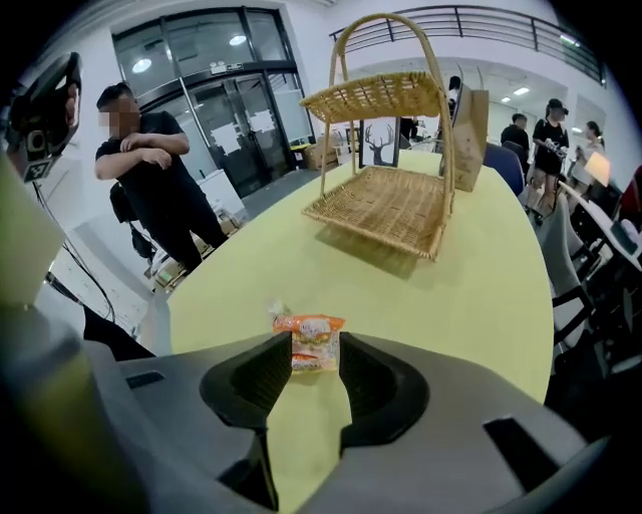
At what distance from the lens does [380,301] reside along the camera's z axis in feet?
0.635

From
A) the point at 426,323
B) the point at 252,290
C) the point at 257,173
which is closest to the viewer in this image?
the point at 426,323

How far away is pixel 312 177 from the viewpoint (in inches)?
107.31

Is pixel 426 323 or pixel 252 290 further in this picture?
pixel 252 290

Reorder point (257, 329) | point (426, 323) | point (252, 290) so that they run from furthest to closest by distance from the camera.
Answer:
point (252, 290)
point (257, 329)
point (426, 323)

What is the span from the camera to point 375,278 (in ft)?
0.716

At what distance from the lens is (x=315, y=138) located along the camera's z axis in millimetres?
3206

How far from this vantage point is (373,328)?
17.3 cm

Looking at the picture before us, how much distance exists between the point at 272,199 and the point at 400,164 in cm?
228.9

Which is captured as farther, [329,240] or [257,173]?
[257,173]

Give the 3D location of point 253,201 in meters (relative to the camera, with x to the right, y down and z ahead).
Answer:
(-1.203, -1.056, 2.591)

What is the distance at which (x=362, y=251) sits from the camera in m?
0.257

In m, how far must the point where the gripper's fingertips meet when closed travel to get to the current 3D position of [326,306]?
0.103

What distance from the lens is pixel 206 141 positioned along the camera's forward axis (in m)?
1.862

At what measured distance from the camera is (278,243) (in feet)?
1.052

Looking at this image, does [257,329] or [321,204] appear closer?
[257,329]

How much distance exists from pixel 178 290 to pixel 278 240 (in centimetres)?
28.2

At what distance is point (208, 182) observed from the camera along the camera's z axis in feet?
6.390

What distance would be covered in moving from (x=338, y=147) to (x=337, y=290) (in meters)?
3.331

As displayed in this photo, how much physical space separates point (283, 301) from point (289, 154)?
3810mm

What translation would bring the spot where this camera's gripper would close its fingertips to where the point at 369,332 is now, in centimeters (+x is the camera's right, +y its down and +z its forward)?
(7.0, 3.8, 6.4)

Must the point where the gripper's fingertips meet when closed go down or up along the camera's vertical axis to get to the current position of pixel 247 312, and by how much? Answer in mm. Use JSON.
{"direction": "down", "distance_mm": 34}

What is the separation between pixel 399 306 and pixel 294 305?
14.7 centimetres

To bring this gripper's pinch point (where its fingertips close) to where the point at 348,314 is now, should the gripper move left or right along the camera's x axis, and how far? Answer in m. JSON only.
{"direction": "right", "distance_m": 0.047}

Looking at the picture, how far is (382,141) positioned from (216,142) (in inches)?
120.87

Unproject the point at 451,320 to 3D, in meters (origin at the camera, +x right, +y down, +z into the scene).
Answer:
(0.170, 0.080, 0.149)

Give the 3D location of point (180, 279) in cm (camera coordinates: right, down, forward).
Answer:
(-168.2, 25.8, 146.5)
